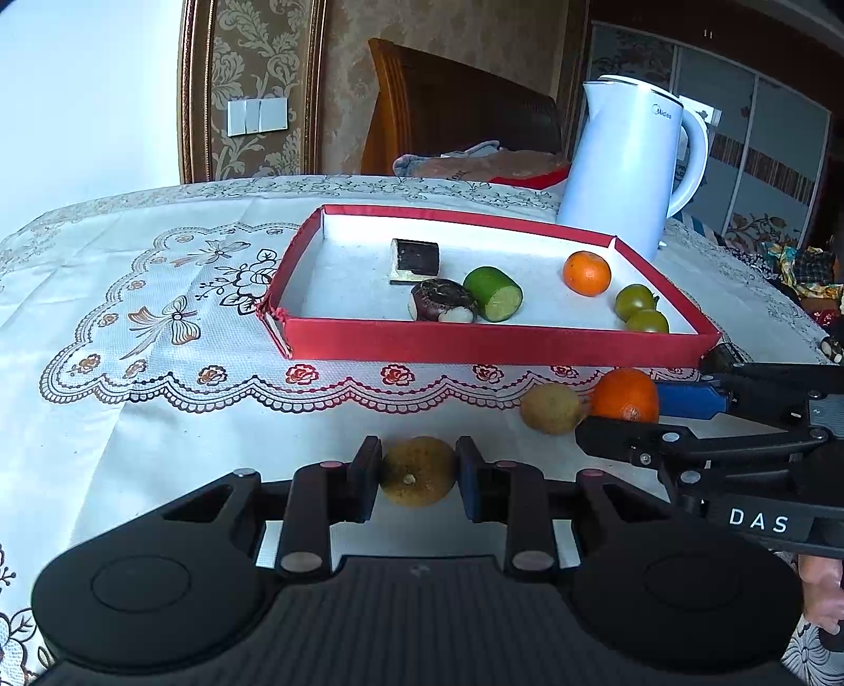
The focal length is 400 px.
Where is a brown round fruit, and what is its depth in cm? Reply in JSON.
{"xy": [418, 471], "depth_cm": 13.3}
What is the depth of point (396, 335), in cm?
20.8
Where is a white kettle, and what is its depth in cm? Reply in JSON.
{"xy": [628, 164], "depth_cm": 39.1}
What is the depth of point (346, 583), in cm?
5.4
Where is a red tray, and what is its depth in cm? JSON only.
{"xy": [496, 346], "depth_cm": 22.2}
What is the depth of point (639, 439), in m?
0.14
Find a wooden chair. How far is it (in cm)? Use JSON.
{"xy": [454, 106], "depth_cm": 130.3}
